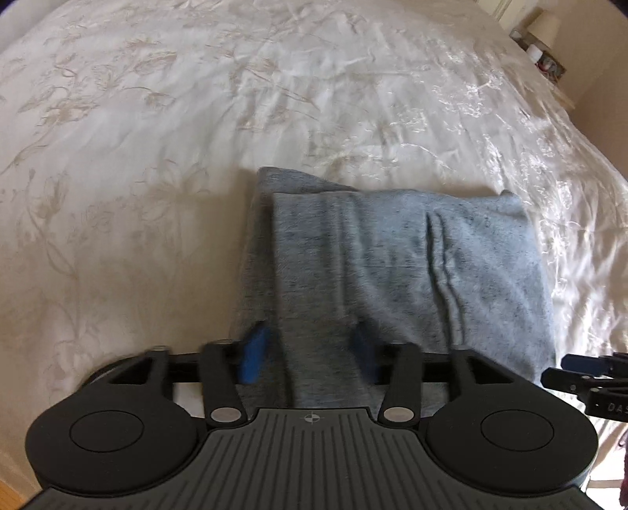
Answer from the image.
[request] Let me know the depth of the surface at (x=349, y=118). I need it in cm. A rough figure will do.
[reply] It's about 27 cm away.
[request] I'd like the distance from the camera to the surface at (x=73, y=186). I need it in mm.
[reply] 178 mm.
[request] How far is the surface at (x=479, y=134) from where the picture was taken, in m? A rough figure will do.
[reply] Looks like 0.32 m.
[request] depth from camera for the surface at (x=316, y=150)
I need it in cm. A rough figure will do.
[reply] It's roughly 24 cm from the lens.
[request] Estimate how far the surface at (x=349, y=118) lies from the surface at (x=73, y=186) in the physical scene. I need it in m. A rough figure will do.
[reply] Best guess: 0.27 m.
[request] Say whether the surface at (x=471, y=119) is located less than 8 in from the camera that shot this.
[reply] No.
